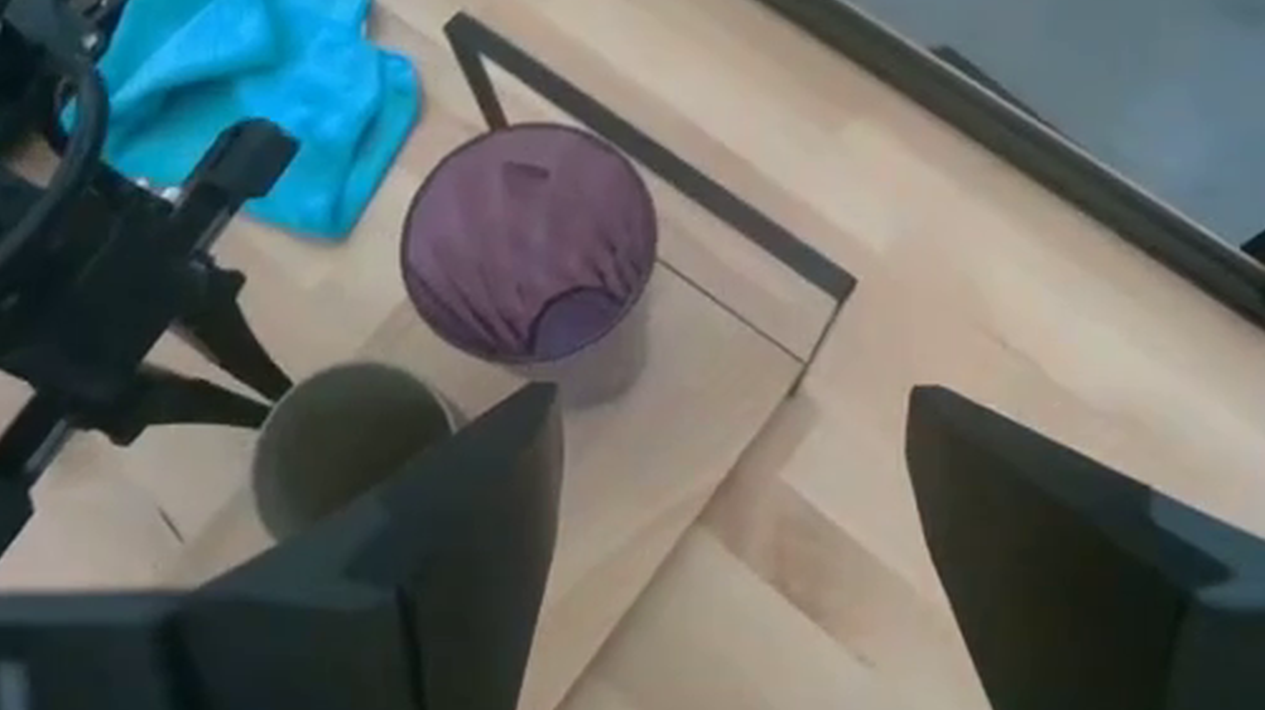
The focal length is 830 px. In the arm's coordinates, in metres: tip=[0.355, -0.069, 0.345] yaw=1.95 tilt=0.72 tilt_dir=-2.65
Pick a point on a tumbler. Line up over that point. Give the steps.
Tumbler: pixel (528, 246)
Going straight down, the gripper lands at: (763, 556)
Offset right in the image: about -0.104 m
Offset up in the image: about 0.132 m
Image right, in the arm's axes = (cos(yaw), sin(yaw)) = (cos(1.95), sin(1.95)) = (-0.370, 0.929)
Image up, in the arm's axes = (-sin(yaw), cos(yaw)) = (-0.929, -0.370)
Move = offset right * image right + offset up * image up = -0.104 * (-0.370, 0.929) + 0.132 * (-0.929, -0.370) = (-0.084, -0.145) m
New position = tip + move = (0.355, -0.069) + (-0.084, -0.145) = (0.271, -0.214) m
Distance to move = sqrt((-0.084)^2 + (-0.145)^2) = 0.168 m
Lined up before the move (within 0.02 m)? 0.168 >= 0.02, so no
